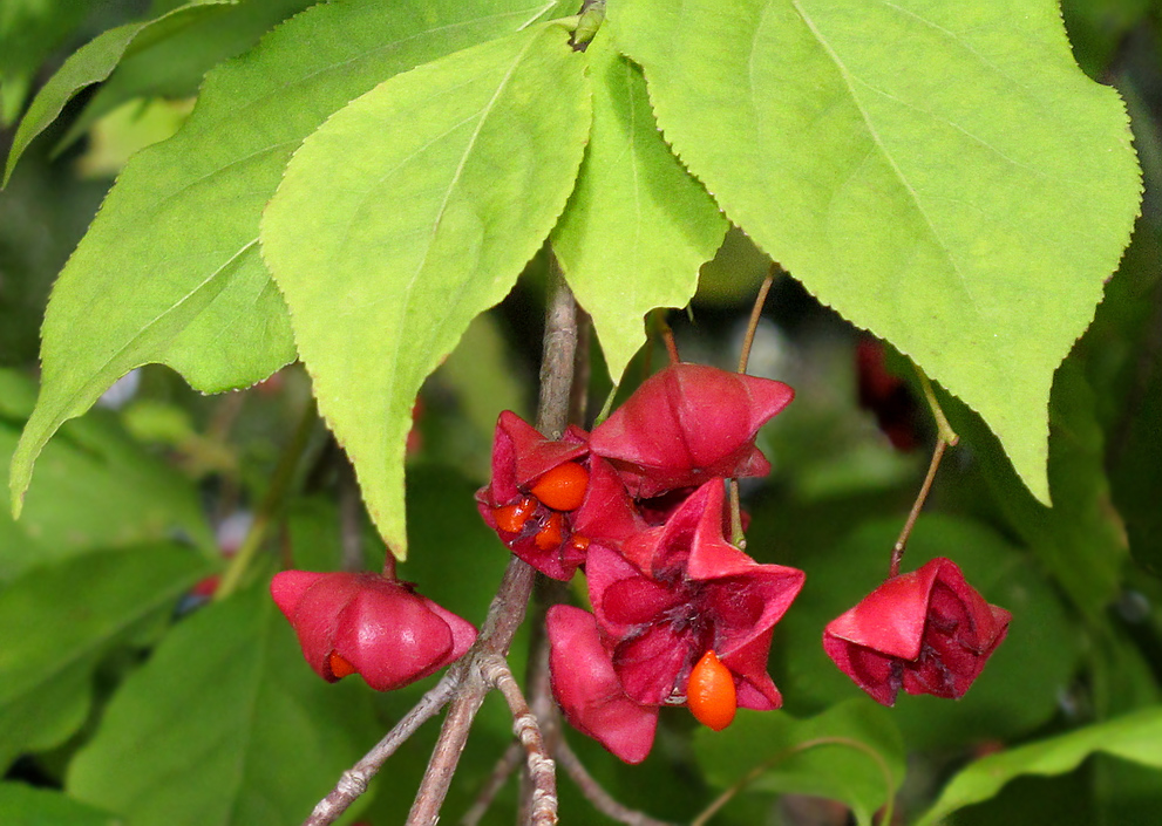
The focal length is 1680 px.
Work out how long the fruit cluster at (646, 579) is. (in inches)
2.6 inches
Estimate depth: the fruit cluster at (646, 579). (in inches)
5.8 inches
